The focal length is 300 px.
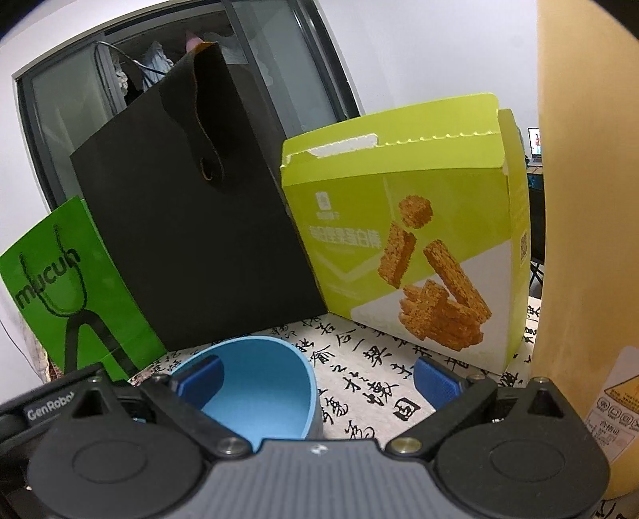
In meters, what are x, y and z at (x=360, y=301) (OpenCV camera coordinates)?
(0.039, 0.013, 0.293)

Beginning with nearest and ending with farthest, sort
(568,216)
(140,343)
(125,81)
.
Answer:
(568,216), (140,343), (125,81)

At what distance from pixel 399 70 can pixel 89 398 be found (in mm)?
2793

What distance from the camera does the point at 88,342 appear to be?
33.9cm

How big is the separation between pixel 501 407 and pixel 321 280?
265mm

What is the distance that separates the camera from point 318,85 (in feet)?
6.747

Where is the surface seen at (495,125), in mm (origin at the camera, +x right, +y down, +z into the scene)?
(92, -86, 119)

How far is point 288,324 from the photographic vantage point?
372 mm

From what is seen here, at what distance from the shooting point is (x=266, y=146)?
28.0cm

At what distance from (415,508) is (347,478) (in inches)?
0.57

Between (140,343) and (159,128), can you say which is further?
(140,343)

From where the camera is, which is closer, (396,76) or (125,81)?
(125,81)

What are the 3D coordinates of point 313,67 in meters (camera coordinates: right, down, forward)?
(-0.056, -1.836, 1.973)

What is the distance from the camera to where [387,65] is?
201.3 cm

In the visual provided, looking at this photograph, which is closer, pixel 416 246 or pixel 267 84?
pixel 416 246

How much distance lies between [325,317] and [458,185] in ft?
0.778

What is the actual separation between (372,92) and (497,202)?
2.665m

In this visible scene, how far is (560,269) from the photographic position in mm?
94

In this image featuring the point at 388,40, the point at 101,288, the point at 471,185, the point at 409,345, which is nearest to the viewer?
the point at 471,185

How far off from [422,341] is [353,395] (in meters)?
0.078

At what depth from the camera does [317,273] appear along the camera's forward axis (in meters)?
0.330

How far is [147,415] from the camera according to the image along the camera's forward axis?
0.078 metres

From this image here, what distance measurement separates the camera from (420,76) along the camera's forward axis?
6.176ft
